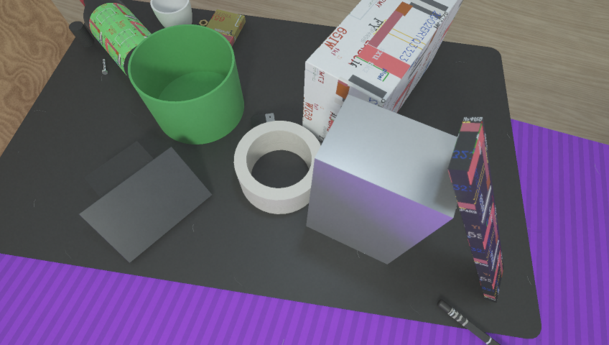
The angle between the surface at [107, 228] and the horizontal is 37°.
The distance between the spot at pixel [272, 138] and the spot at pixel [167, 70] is 185 millimeters.
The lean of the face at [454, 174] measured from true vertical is 0°.
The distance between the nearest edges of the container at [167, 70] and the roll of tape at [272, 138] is 44 millimeters.
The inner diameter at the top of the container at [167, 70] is 117 millimeters.
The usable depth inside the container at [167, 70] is 80 millimeters.
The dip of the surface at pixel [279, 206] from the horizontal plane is 90°.
